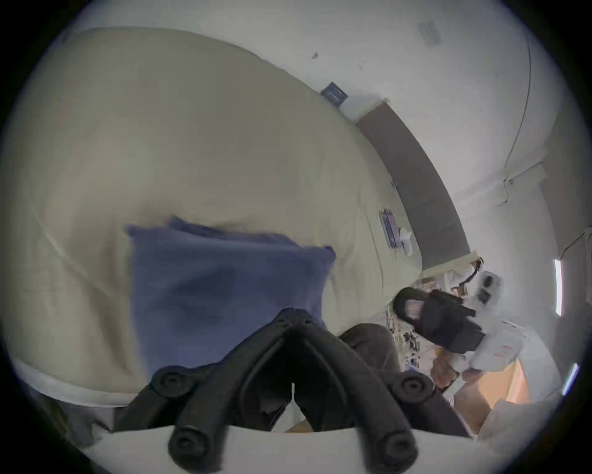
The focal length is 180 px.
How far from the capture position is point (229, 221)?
0.199 metres

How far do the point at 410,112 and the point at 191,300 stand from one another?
5.995 feet

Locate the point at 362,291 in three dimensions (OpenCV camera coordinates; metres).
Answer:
(0.145, 0.117, 0.353)

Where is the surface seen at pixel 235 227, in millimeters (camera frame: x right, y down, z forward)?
(-74, -12, 201)

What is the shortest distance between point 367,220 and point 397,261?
240 mm

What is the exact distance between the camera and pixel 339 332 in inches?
10.62

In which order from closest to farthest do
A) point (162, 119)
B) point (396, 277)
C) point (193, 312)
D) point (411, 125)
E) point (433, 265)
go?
1. point (193, 312)
2. point (162, 119)
3. point (396, 277)
4. point (433, 265)
5. point (411, 125)

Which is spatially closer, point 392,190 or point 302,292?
point 302,292

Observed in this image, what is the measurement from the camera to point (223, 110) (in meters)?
0.248

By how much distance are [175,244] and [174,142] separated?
14.7 centimetres

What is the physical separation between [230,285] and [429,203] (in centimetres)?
98.4

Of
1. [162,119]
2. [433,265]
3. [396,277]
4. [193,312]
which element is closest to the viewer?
[193,312]

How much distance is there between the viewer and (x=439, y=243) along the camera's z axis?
698 mm

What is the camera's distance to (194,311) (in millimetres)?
132

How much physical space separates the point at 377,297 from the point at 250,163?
40.9 cm

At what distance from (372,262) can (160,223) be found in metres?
0.449

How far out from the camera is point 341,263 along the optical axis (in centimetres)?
32.7

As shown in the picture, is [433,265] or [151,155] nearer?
[151,155]

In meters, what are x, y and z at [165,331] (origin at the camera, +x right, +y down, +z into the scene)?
(-0.112, 0.080, 0.108)

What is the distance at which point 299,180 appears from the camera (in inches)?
12.74

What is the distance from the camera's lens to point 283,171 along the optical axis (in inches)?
11.86

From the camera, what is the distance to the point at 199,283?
0.142 m

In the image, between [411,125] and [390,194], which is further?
[411,125]
